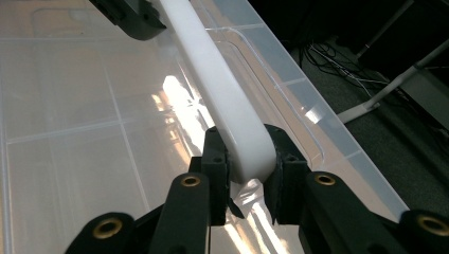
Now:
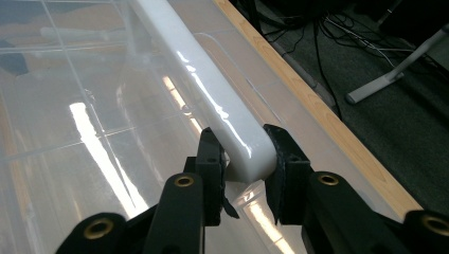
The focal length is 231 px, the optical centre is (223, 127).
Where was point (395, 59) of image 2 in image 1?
[372, 90]
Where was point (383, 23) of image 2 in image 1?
[362, 57]
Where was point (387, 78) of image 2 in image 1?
[364, 107]
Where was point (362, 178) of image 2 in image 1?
hidden
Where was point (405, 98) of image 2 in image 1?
[380, 127]
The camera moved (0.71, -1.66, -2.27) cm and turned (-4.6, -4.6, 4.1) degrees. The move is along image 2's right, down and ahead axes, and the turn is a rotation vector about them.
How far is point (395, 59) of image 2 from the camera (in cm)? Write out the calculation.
Match in image 1: (372, 90)
Lens distortion: small
Without the rotation = (372, 90) rotated by (4.6, 4.6, -4.1) degrees = (399, 56)
Disparity in x = 399 − 395 = 4 px, too small to triangulate
Depth by eye ≈ 155.3 cm
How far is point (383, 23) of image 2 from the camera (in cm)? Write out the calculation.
Match in image 1: (362, 57)
Lens distortion: small
Without the rotation = (362, 57) rotated by (4.6, 4.6, -4.1) degrees = (387, 20)
Disparity in x = 387 − 383 = 4 px, too small to triangulate
Depth by eye ≈ 166.5 cm
